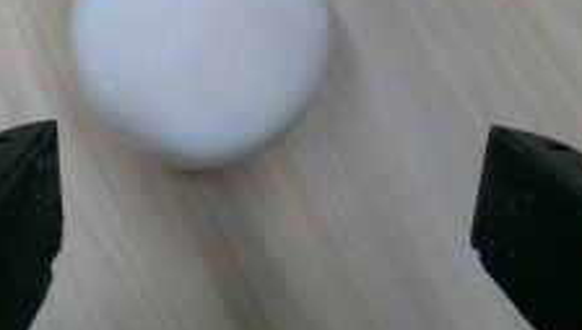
Which one is more in the foreground, the spot at pixel (479,162) or the spot at pixel (126,16)?
The spot at pixel (126,16)

In this picture, how far from the camera is the spot at pixel (344,42) (mm)?
~173 mm

Could you estimate how far the puck near (198,50) is from the camera (mm)?
~130 mm

is the camera less than 100 mm away from the spot at pixel (133,281)
Write 1 for yes and 0 for no.
0

Which sits further from the lens, the spot at pixel (206,27) or the spot at pixel (575,1)?
The spot at pixel (575,1)

Distance from camera to the spot at pixel (118,118): does it exceed 50 mm? Write 1 for yes and 0 for no.
1

